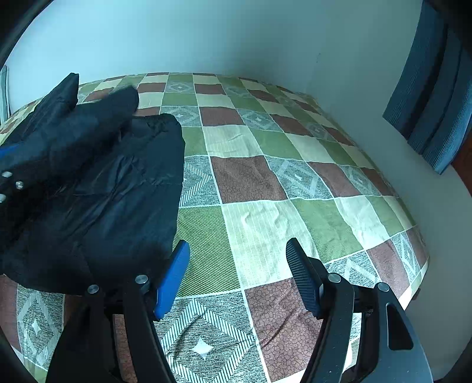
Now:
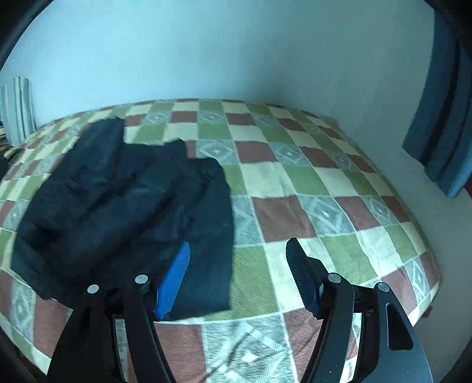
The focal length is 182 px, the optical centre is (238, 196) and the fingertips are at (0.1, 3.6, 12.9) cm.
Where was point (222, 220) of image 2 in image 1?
[166, 171]
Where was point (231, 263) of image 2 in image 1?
[176, 223]
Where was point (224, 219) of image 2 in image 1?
[170, 169]
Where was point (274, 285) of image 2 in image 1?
[233, 253]
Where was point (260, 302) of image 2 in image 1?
[214, 274]
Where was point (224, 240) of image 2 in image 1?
[168, 194]
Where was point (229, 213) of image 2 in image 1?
[179, 166]
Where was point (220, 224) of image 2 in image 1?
[164, 174]
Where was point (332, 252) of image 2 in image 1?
[306, 217]
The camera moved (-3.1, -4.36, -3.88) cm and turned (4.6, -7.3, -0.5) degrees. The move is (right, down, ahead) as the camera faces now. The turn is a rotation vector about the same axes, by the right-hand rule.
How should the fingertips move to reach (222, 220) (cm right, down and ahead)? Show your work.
In image 1: (166, 171)
Lens distortion: small
Corrected for the turn = (166, 171) rotated by (-4.6, 7.3, 0.5) degrees = (192, 186)
Shift in y = 186 - 220 = -34 px
Pixels from centre = 186 - 196 = -10 px
Depth = (focal length * move down - pixels from centre * move ahead) / shift = (182 * (-4.36) - (-10) * (-3.88)) / (-34) = (-793.52 - 38.8) / (-34) = -832.32 / (-34) = 24.5 cm
Right of the camera = (x - centre x) * depth / focal length = (222 - 238) * 24.5 / 182 = -2.2 cm
Down from the camera = (y - centre y) * depth / focal length = (220 - 196) * 24.5 / 182 = 3.2 cm
Offset = (right, down, depth) - fingertips = (-2.2, 3.2, 24.5) - (0.1, 3.6, 12.9) = (-2.3, -0.4, 11.6) cm
Would the fingertips close on that exact spot? no
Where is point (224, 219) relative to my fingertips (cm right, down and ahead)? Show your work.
In image 1: (170, 169)
Lens distortion: small
Corrected for the turn = (170, 169) rotated by (-4.6, 7.3, 0.5) degrees = (196, 184)
Shift in y = 184 - 219 = -35 px
Pixels from centre = 184 - 196 = -12 px
Depth = (focal length * move down - pixels from centre * move ahead) / shift = (182 * (-4.36) - (-12) * (-3.88)) / (-35) = (-793.52 - 46.56) / (-35) = -840.08 / (-35) = 24.0 cm
Right of the camera = (x - centre x) * depth / focal length = (224 - 238) * 24.0 / 182 = -1.8 cm
Down from the camera = (y - centre y) * depth / focal length = (219 - 196) * 24.0 / 182 = 3.0 cm
Offset = (right, down, depth) - fingertips = (-1.8, 3.0, 24.0) - (0.1, 3.6, 12.9) = (-1.9, -0.6, 11.1) cm
Would the fingertips close on that exact spot? no
